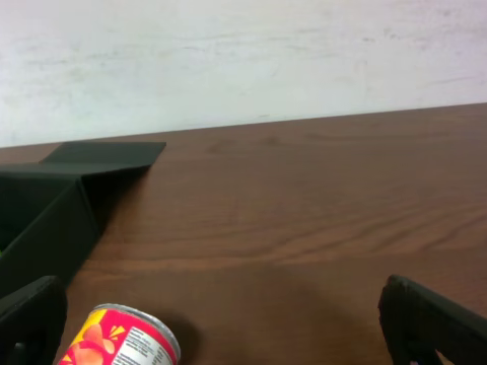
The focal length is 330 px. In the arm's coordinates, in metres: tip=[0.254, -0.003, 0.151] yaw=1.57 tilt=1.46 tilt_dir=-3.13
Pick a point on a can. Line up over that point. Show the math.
Can: at (123, 338)
Going straight down, the gripper lands: below the picture
Gap right in the picture: about -0.065 m
Gap up in the picture: about 0.053 m
Picture right, in the arm's axes = (cos(yaw), sin(yaw)) = (cos(1.57), sin(1.57)) = (0.001, 1.000)
Picture up, in the arm's axes = (-sin(yaw), cos(yaw)) = (-1.000, 0.001)
Move = gap right * picture right + gap up * picture up = -0.065 * (0.001, 1.000) + 0.053 * (-1.000, 0.001) = (-0.053, -0.065) m
Goal = tip + move = (0.254, -0.003) + (-0.053, -0.065) = (0.201, -0.068) m
Distance to move = sqrt((-0.053)^2 + (-0.065)^2) = 0.084 m
Lined up before moving (within 0.02 m)? 0.084 >= 0.02, so no
